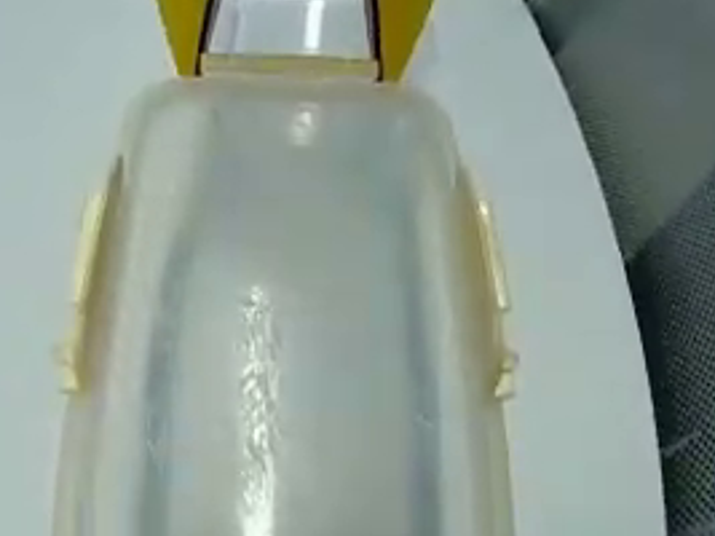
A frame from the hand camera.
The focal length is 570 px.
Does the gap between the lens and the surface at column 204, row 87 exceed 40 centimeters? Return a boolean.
False
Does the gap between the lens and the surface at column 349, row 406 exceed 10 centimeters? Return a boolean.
True
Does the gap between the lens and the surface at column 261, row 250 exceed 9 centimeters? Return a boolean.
True
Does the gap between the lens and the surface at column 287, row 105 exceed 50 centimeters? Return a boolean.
False
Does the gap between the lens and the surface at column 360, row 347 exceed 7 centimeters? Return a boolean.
True
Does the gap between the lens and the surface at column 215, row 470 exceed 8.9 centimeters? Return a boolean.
True
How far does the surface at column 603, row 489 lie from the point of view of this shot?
That's 20.8 centimeters.
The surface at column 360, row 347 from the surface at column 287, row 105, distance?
Somewhere around 9.3 centimeters.
